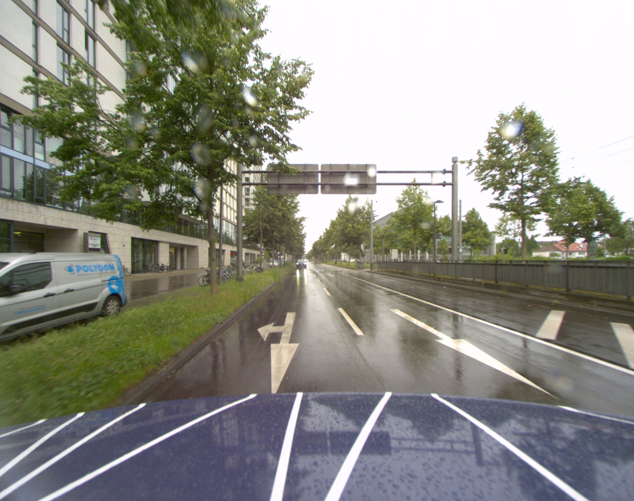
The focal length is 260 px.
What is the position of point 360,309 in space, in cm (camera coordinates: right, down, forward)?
(138, 196, 863)

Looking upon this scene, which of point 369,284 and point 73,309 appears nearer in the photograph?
point 73,309

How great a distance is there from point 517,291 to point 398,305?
14.9 feet

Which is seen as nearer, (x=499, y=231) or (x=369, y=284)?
(x=369, y=284)

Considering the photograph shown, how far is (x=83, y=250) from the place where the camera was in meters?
17.9

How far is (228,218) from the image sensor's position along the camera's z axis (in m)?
56.0

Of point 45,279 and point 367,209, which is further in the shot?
point 367,209

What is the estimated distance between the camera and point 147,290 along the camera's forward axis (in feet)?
45.5

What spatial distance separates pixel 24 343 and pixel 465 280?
15.3 m

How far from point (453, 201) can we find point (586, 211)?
1190 cm

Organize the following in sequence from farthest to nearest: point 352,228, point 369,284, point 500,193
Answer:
point 352,228 → point 369,284 → point 500,193

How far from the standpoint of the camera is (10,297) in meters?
4.26

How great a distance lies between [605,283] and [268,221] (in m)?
27.5

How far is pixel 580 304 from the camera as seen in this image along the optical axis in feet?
25.4

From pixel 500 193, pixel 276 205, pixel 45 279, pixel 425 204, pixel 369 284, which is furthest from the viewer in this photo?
pixel 276 205

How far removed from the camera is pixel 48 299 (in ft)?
16.1

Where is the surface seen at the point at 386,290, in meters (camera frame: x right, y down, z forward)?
(3.41, 2.03, 13.27)

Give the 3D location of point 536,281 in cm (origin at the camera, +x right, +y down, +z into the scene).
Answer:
(734, 105, 929)

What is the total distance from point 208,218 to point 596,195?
40.1 metres

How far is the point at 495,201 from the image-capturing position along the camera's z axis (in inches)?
478

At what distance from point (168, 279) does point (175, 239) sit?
13.9 m

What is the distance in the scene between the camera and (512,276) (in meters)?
10.4

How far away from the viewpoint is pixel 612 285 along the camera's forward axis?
714 cm
